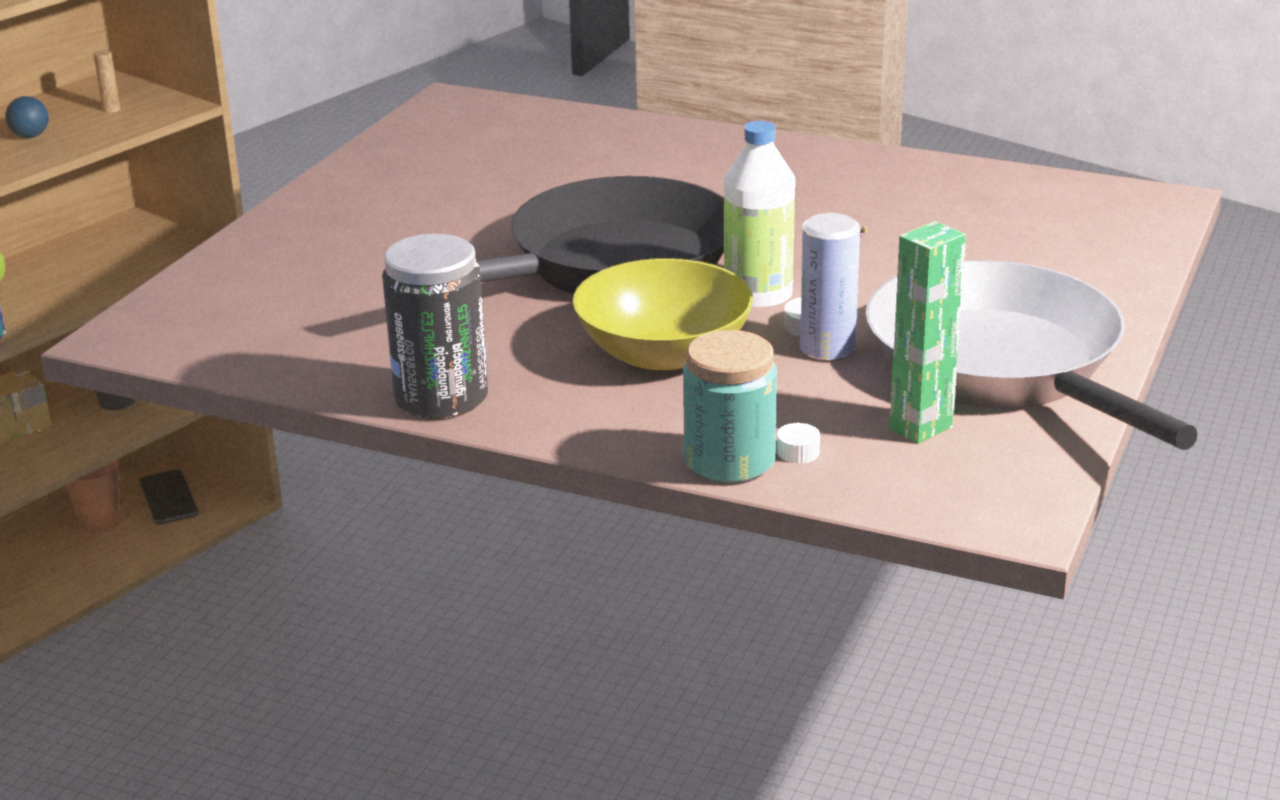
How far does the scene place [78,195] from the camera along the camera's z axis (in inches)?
113.07

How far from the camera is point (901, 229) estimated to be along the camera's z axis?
208.7 cm

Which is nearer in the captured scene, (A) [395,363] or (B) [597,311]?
(A) [395,363]

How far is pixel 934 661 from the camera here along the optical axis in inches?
105.24

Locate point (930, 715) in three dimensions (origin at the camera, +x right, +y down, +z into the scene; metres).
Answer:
(0.388, 0.422, 2.572)

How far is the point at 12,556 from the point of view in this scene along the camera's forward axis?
9.593 ft

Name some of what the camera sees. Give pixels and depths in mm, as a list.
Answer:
- jar (729,406): 1603 mm
- pan (1034,341): 1850 mm

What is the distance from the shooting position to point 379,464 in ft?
10.363

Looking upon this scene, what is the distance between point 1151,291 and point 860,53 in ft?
4.954

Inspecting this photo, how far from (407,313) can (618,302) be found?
267 millimetres

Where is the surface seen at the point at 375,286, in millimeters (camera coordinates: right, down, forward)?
(-274, -118, 1992)

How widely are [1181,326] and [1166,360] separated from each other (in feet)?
0.461

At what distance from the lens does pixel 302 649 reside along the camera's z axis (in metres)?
2.727

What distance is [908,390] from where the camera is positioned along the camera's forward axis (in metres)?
1.682

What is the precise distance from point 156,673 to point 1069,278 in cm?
144.9

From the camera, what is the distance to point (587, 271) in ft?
6.293

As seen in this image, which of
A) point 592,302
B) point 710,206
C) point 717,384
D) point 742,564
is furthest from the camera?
point 742,564

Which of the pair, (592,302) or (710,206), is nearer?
(592,302)
